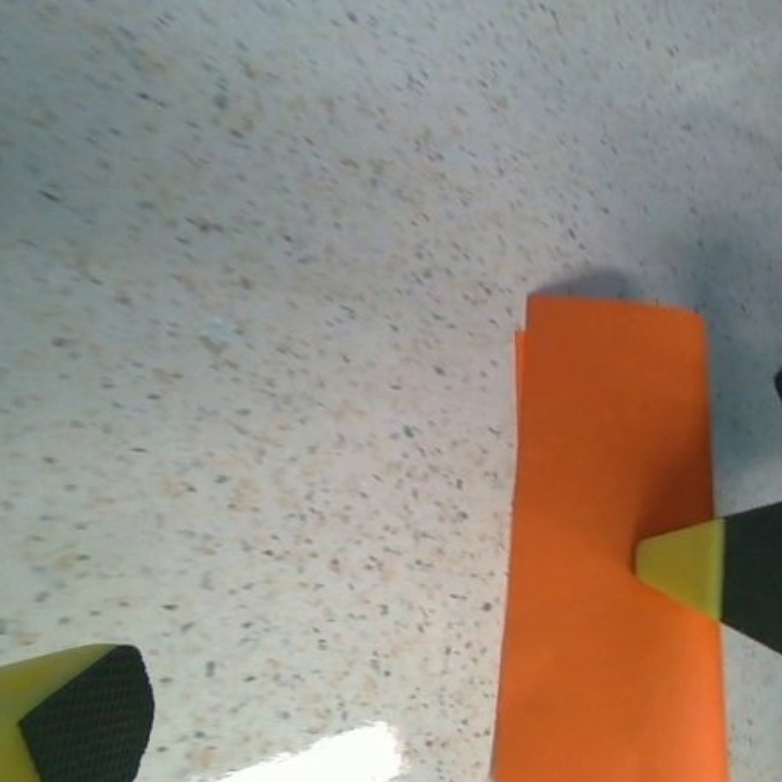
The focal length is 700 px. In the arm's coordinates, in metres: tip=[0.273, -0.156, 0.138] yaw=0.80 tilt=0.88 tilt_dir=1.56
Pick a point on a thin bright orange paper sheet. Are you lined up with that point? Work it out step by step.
Thin bright orange paper sheet: pixel (608, 713)
Going straight down, the gripper lands at: (170, 581)
Error right in the image ≈ 0.155 m
Error up in the image ≈ -0.060 m
Image right, in the arm's axes = (cos(yaw), sin(yaw)) = (cos(0.80), sin(0.80)) = (0.697, 0.717)
Image up, in the arm's axes = (-sin(yaw), cos(yaw)) = (-0.717, 0.697)
Move = error right · image right + error up · image up = 0.155 · (0.697, 0.717) + (-0.060) · (-0.717, 0.697) = (0.151, 0.069) m
Target = tip + move = (0.273, -0.156) + (0.151, 0.069) = (0.424, -0.087) m
Length of the move = √(0.151² + 0.069²) = 0.166 m
Lined up (within 0.02 m)? 0.166 ≥ 0.02, so no
